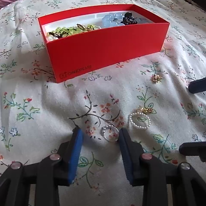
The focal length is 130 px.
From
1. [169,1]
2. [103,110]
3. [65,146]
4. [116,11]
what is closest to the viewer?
[65,146]

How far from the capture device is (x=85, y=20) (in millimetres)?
173

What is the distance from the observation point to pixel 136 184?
0.064m

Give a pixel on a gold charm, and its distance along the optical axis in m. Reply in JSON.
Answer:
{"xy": [146, 110], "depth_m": 0.135}

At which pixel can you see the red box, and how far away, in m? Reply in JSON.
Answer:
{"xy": [106, 50], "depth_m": 0.147}

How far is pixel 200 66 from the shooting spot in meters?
0.181

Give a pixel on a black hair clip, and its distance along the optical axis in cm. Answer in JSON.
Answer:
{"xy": [128, 19], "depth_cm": 17.1}

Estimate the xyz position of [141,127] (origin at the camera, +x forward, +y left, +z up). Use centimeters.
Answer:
(12.4, -3.8, -2.4)

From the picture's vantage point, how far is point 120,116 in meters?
0.128

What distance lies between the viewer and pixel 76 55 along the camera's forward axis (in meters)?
0.134

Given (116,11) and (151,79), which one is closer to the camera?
(151,79)

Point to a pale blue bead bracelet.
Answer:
[112, 20]

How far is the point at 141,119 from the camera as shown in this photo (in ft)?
0.422

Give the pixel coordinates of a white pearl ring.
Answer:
[139,120]

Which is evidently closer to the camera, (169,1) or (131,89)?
(131,89)

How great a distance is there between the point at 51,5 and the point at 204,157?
1.367 feet

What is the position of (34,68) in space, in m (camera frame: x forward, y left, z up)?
(0.159, 0.093, 0.047)

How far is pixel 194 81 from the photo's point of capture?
14.4 centimetres

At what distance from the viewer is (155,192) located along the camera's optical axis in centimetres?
4.9

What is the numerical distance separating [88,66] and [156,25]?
0.112 metres

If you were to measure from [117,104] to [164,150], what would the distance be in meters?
0.067

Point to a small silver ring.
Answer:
(109,133)

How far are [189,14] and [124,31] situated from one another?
0.430m
